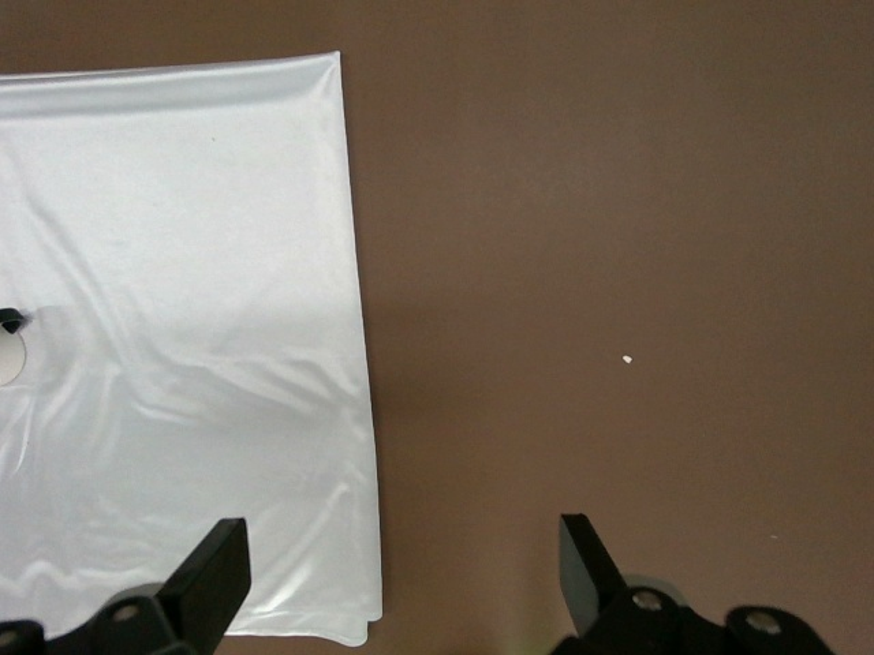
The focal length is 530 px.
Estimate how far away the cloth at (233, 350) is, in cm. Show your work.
Actual span ≈ 41.1 cm
Endpoints: (26, 350), (365, 350)
Span in the image = 365 - 26 = 339 px
Distance from the camera = focal length * actual span / span in the image = 530 * 41.1 / 339 = 64.3 cm
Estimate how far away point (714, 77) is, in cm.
55.0
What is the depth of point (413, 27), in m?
0.553
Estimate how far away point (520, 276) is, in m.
0.595
